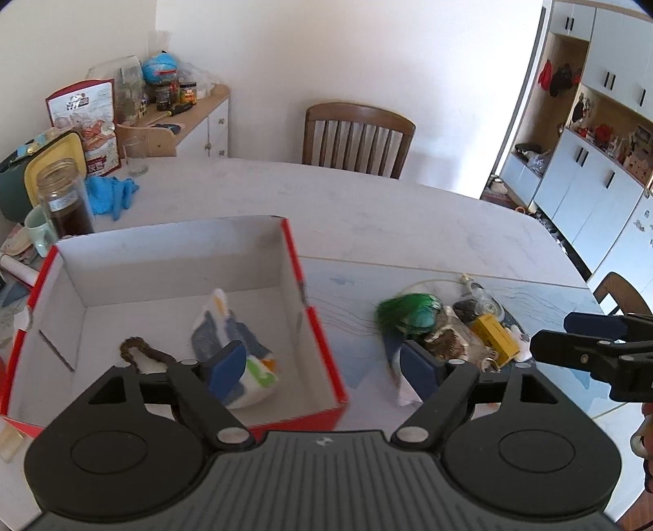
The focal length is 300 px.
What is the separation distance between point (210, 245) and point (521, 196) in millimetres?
3037

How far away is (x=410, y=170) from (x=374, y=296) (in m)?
1.134

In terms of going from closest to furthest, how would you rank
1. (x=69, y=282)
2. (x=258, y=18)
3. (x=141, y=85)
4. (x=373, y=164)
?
(x=69, y=282), (x=141, y=85), (x=258, y=18), (x=373, y=164)

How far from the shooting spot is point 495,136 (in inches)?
47.55

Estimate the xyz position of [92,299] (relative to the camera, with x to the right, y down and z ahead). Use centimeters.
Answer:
(-29.5, 3.5, 30.9)

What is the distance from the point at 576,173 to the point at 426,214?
2220mm

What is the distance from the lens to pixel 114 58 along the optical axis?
25.02 inches

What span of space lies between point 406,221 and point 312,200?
180 millimetres

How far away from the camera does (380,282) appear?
427mm

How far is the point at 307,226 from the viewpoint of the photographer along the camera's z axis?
498 mm

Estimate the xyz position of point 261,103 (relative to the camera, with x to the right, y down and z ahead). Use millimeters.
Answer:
(-252, -692, 1105)

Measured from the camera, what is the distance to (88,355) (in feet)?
0.885

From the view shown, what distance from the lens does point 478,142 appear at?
1236 millimetres

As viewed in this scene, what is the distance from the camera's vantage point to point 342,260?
449 millimetres

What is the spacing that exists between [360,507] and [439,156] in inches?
58.74

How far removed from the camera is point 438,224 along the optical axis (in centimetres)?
56.5

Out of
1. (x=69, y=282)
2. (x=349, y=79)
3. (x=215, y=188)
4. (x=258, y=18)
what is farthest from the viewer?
(x=349, y=79)

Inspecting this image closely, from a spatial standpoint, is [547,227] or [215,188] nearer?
[215,188]

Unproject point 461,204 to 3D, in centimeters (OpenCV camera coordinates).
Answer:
(32.2, -15.9, 65.1)

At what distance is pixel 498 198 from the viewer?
8.240ft

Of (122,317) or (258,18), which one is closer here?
(122,317)

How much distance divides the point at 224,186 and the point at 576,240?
248.3cm

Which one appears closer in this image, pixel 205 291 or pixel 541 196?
pixel 205 291
